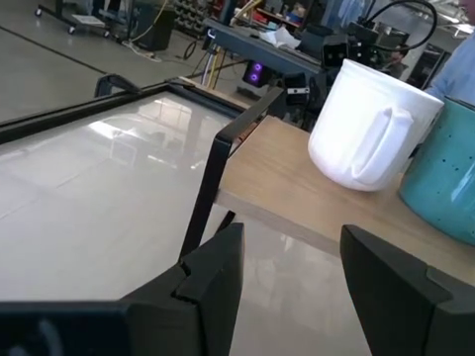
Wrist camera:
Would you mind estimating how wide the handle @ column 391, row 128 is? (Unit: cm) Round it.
3

